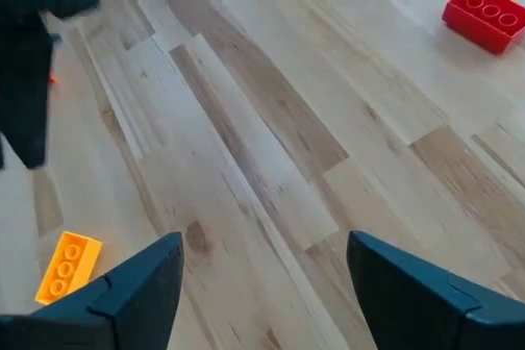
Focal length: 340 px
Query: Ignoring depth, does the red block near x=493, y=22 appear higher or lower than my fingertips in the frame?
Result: higher
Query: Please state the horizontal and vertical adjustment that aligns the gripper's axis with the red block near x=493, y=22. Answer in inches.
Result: right by 8.2 in; up by 3.5 in
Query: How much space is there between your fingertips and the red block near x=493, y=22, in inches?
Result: 12.6 in
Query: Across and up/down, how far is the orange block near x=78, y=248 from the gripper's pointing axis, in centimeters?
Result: left by 15.4 cm; down by 10.2 cm
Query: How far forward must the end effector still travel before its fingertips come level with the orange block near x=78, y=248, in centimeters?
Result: 17.1 cm
